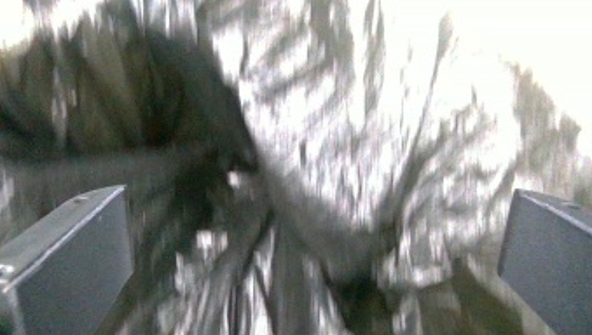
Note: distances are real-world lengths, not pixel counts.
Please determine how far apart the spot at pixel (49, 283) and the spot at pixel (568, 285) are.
roughly 9.3 centimetres
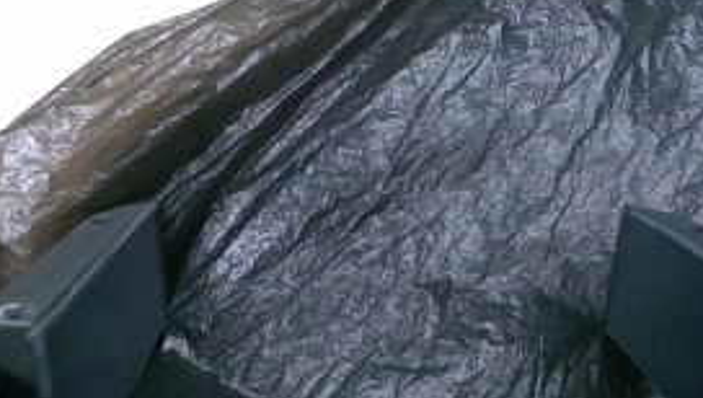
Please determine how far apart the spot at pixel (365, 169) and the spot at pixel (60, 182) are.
roughly 6.2 centimetres
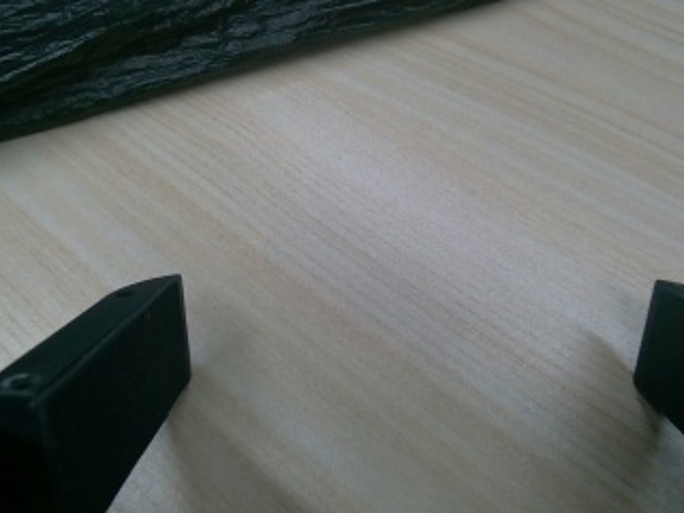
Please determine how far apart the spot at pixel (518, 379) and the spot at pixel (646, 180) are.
roughly 7.9 centimetres
